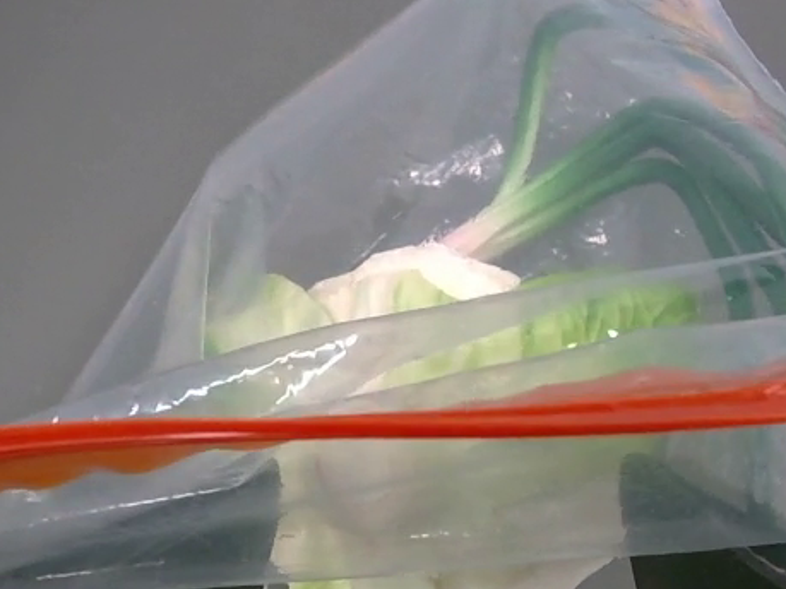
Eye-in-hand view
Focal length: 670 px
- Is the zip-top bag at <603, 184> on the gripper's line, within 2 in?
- No.
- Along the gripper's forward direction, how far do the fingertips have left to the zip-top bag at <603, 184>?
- 15.0 cm.
